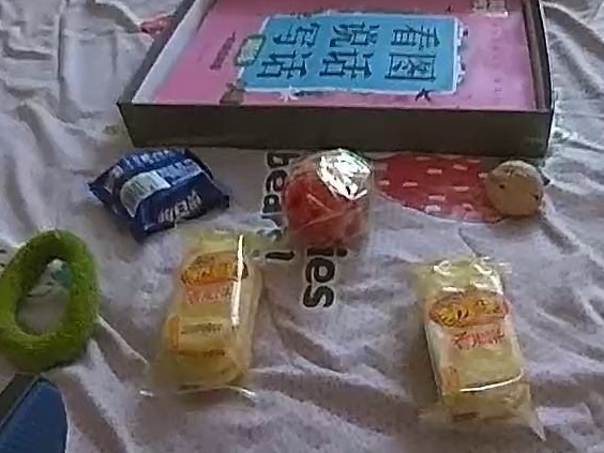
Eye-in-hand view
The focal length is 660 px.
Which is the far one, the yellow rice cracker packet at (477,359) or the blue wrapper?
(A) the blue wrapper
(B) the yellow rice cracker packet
A
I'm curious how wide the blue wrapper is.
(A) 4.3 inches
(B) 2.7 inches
B
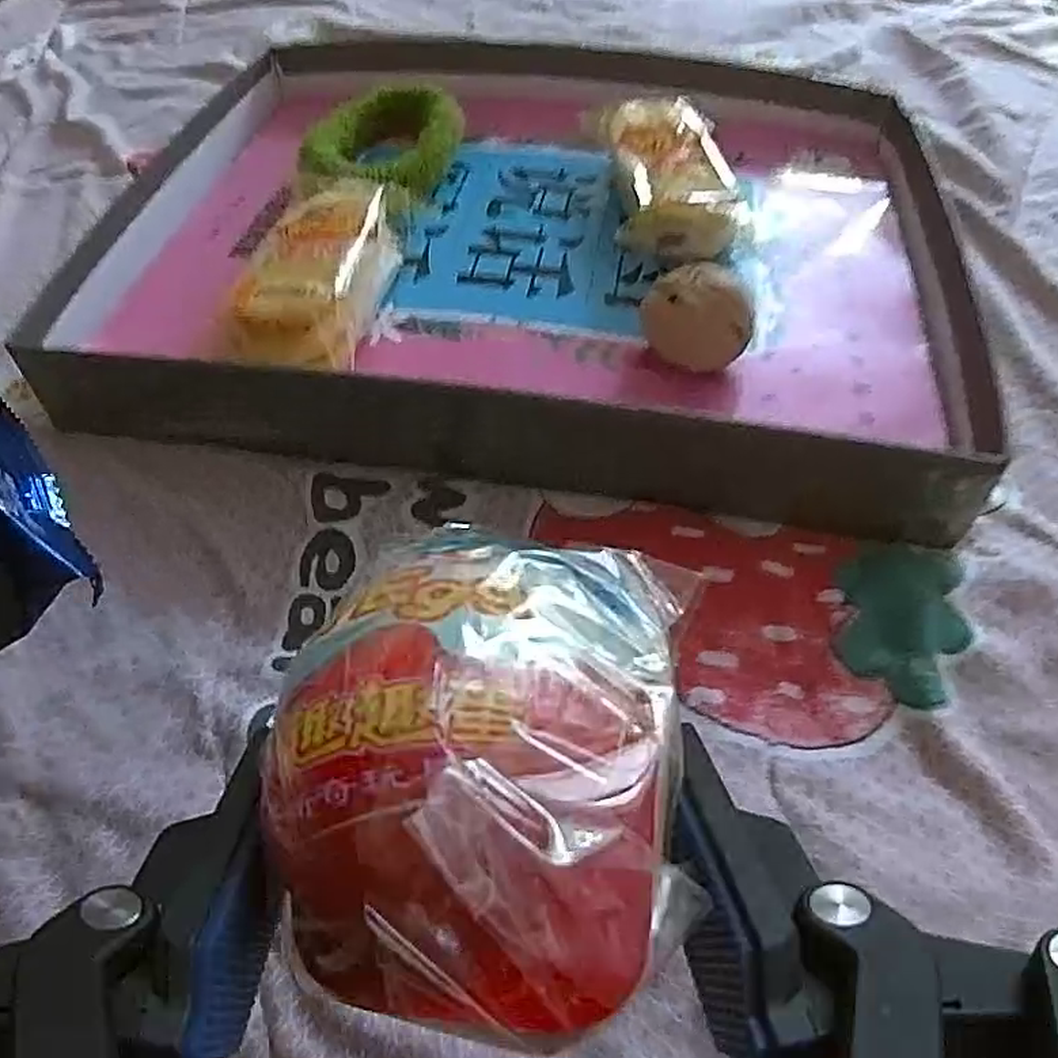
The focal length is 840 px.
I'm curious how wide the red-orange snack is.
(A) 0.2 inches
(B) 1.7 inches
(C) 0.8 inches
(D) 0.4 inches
B
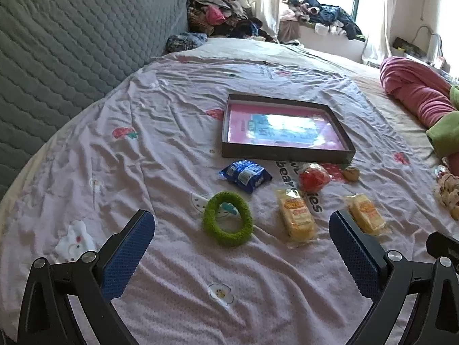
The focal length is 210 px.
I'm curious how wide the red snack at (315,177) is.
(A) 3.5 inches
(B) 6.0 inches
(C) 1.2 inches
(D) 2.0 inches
D
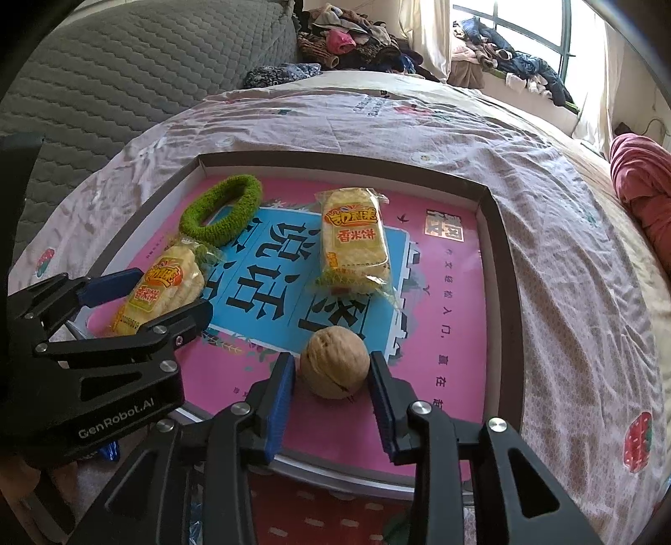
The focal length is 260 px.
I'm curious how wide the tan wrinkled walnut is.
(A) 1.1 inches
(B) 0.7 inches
A
